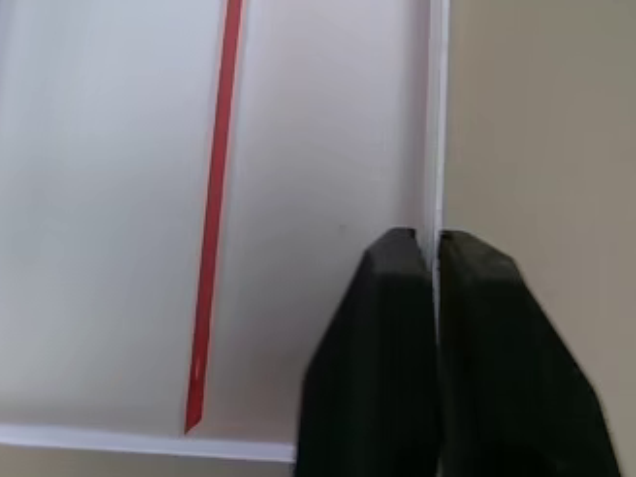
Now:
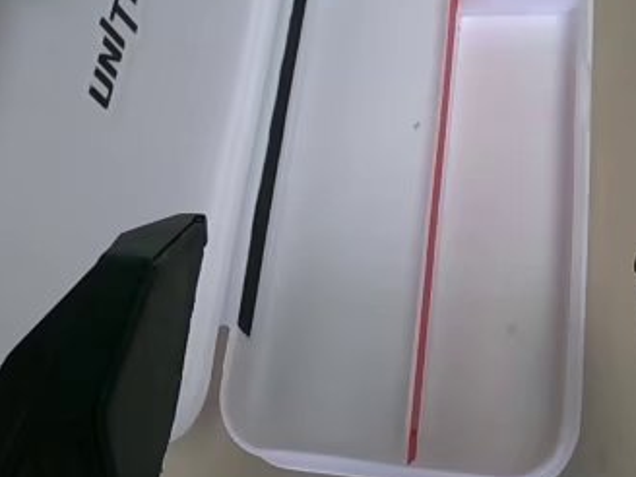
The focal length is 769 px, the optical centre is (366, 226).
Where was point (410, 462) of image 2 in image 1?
[190, 427]
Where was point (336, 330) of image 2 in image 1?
[81, 237]
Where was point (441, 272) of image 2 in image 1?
[240, 149]
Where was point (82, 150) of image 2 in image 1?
out of view
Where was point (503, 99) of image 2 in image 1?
out of view
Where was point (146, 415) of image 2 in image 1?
on the gripper
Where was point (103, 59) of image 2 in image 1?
out of view
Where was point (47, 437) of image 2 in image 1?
on the gripper
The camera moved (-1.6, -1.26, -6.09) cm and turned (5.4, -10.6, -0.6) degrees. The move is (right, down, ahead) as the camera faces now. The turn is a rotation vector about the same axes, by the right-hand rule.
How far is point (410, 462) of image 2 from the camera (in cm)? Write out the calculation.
In image 1: (190, 427)
Lens distortion: small
Corrected for the turn = (190, 427) rotated by (-5.4, 10.6, 0.6) degrees = (330, 499)
Disparity in x = 330 - 410 = -80 px
Pixels from centre = 330 - 366 = -36 px
Depth = (focal length · move right - pixels from centre · move ahead) / disparity = (769 · (-1.6) - (-36) · (-6.09)) / (-80) = (-1230.4 - 219.24) / (-80) = -1449.64 / (-80) = 18.1 cm
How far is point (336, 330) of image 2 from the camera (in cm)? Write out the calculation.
In image 1: (81, 237)
Lens distortion: small
Corrected for the turn = (81, 237) rotated by (-5.4, 10.6, 0.6) degrees = (233, 306)
Disparity in x = 233 - 336 = -103 px
Pixels from centre = 233 - 366 = -133 px
Depth = (focal length · move right - pixels from centre · move ahead) / disparity = (769 · (-1.6) - (-133) · (-6.09)) / (-103) = (-1230.4 - 809.97) / (-103) = -2040.37 / (-103) = 19.8 cm
